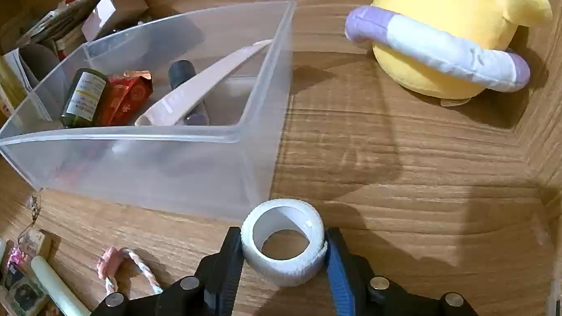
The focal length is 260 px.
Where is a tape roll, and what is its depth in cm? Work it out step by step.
Pixel: (280, 214)
Opposite edges: (275, 199), (292, 285)
Size in the image = sqrt((292 - 275)**2 + (285 - 199)**2) = 88 px
Physical size ~ 4.1 cm
Depth = focal length * physical size / size in the image = 260 * 4.1 / 88 = 12.1 cm
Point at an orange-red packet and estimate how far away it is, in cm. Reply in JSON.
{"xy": [127, 91], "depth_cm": 19.9}
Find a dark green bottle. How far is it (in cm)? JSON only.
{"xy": [85, 91], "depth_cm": 17.3}
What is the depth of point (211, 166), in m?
0.099
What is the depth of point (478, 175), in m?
0.143
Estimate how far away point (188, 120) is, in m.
0.175
